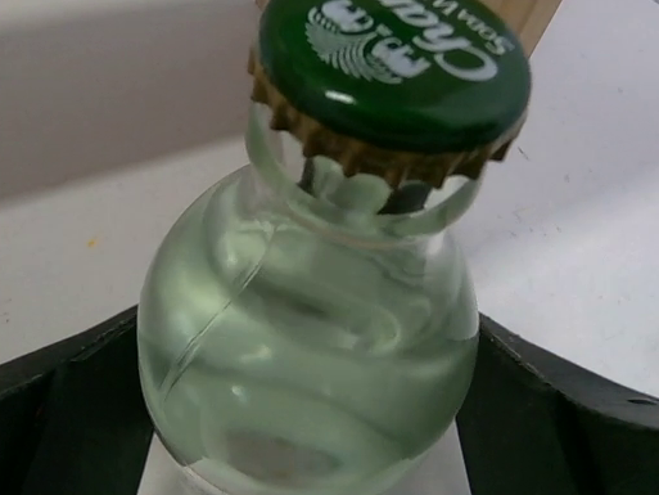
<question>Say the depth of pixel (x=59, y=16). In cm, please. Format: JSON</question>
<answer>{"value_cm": 29.5}</answer>
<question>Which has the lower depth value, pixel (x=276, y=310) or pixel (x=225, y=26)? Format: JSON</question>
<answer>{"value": "pixel (x=276, y=310)"}</answer>
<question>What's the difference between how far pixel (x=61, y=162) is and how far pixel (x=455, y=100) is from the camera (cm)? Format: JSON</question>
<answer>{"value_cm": 17.6}</answer>
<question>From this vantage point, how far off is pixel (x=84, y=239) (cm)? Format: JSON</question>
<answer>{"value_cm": 21.6}</answer>
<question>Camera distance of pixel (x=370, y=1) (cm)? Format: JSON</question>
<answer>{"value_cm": 7.0}</answer>
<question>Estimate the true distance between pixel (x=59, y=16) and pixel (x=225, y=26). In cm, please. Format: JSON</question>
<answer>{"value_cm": 9.7}</answer>
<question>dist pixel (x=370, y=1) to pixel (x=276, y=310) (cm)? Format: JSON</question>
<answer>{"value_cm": 4.9}</answer>
